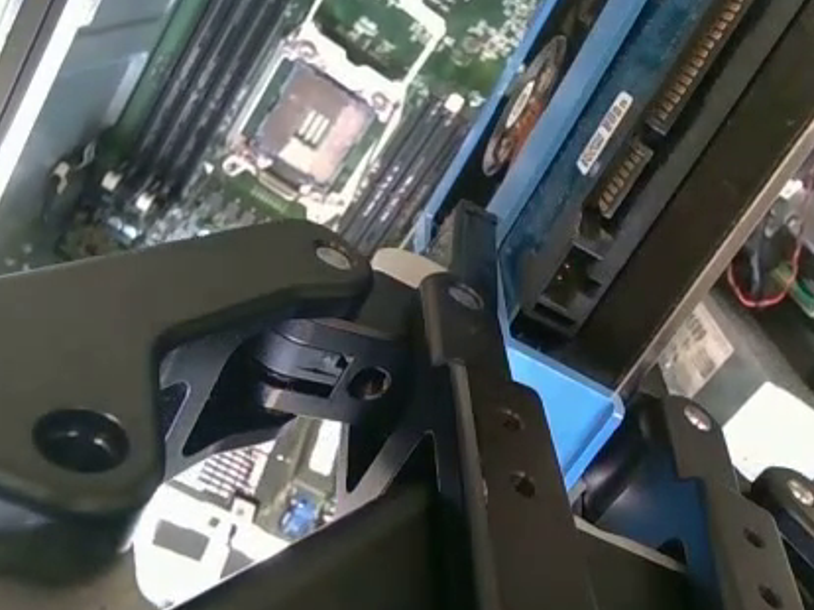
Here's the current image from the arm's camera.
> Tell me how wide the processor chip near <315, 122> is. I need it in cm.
5.1 cm.
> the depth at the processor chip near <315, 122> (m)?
0.458 m.
